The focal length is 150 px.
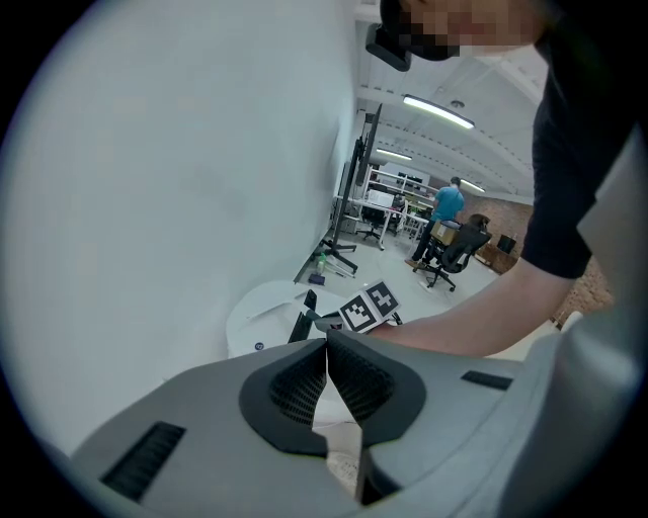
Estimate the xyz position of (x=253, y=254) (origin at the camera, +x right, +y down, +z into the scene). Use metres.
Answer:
(-0.281, -0.017, 0.565)

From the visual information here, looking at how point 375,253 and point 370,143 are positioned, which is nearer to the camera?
point 370,143

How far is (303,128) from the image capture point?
63.3cm

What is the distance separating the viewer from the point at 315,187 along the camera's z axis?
1174 millimetres

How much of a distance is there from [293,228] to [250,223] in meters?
0.439

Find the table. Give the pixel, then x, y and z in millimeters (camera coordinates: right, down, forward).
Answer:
[258,309], at (-203, 153, 431)

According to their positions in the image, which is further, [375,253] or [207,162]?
[375,253]

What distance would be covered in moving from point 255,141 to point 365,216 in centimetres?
263.7

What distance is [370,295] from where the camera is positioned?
0.246 meters

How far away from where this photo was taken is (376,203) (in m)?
2.368

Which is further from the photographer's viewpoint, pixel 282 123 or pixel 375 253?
pixel 375 253

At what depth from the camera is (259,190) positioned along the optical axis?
491mm

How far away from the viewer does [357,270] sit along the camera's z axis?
178.9 cm

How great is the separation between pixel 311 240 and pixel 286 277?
1.999 feet

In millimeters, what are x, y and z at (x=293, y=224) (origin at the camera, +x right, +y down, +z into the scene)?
(-198, -212, 908)

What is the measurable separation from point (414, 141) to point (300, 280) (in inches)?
172.41

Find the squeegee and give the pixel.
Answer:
(302, 324)

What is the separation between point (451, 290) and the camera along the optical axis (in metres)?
1.739

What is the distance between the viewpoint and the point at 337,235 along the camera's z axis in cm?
181.5
